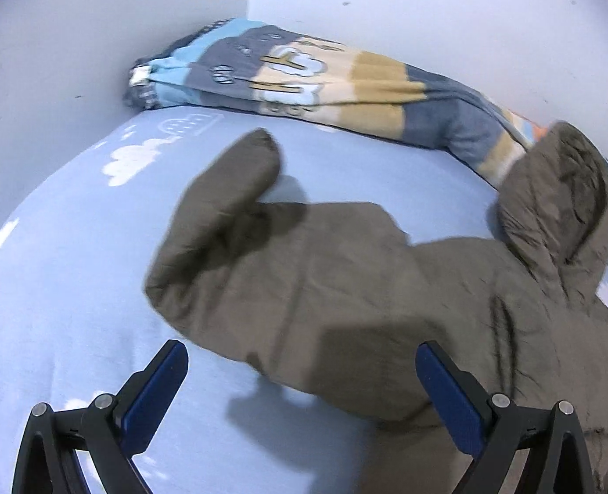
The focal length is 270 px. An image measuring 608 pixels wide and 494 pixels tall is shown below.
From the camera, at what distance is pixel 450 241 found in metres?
0.280

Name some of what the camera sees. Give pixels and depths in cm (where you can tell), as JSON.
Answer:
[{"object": "rolled patterned blanket", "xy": [304, 80], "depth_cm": 43.3}, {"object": "hood", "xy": [563, 199]}, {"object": "sheet", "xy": [63, 278]}]

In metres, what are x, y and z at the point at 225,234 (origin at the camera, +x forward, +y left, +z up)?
(0.247, 0.074, 0.013)

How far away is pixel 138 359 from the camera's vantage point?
7.59 inches

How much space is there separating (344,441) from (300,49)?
2.180 feet

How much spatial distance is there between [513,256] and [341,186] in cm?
25.4

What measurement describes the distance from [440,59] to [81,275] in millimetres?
1014

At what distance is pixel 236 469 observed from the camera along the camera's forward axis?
14.7 centimetres

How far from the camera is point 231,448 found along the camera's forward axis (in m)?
0.158

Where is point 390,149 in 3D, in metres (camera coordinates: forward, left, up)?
(0.440, -0.152, 0.174)

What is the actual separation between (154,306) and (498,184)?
54.9cm

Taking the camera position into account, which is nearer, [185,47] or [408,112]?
[408,112]

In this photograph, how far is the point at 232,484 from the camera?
0.138 metres

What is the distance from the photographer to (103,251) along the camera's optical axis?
0.848 ft

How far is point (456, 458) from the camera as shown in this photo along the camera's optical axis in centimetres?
12.6

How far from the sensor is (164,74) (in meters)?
0.433

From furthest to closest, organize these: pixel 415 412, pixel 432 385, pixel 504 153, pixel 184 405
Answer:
pixel 504 153 > pixel 184 405 > pixel 415 412 > pixel 432 385

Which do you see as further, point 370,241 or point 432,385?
point 370,241
